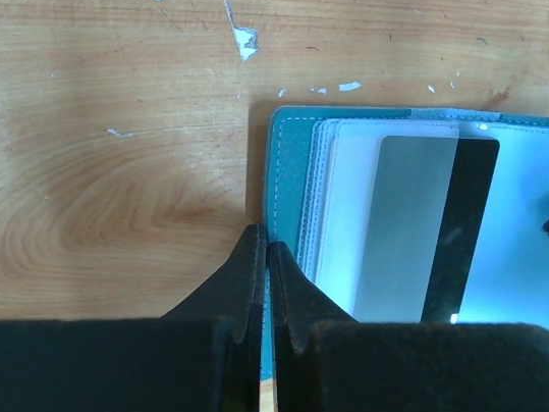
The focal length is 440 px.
Input: 20 cm — is point <104, 197> closer than that to the camera? Format: JSON
Output: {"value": true}
Input: 17 cm — is point <43, 141> closer than that to the camera? Format: JSON
Output: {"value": true}
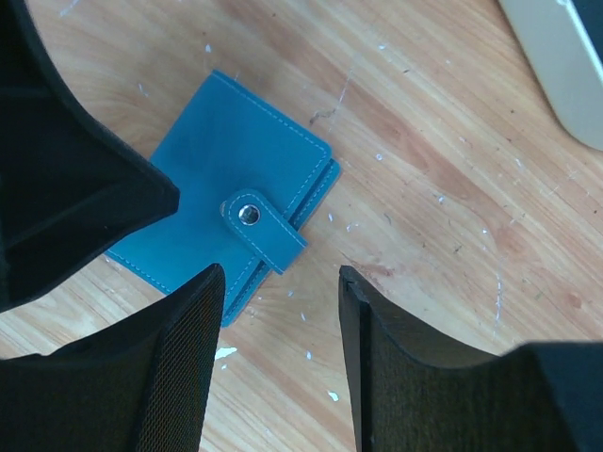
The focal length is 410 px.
Input: 10 cm — is point <451, 45> closer than that to the camera? Format: JSON
Output: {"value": false}
Input: 10 cm — is point <358, 212> closer than that to the camera? Format: JSON
Output: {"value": false}
